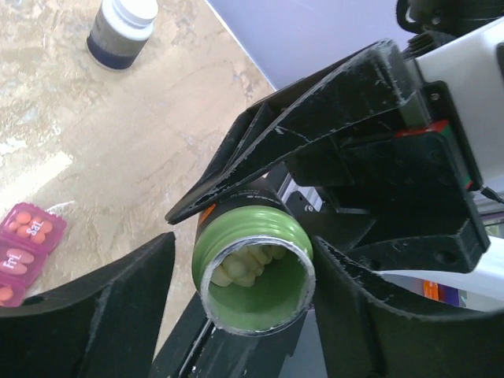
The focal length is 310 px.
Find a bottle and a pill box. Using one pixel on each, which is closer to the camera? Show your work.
Bottle: at (123, 27), depth ≈ 29.3 cm
Pill box: at (34, 228), depth ≈ 24.2 cm
Compare the depths: 24.2 < 29.3
Closer to the camera: pill box
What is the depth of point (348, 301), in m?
0.086
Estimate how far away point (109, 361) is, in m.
0.080
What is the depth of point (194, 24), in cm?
45.4
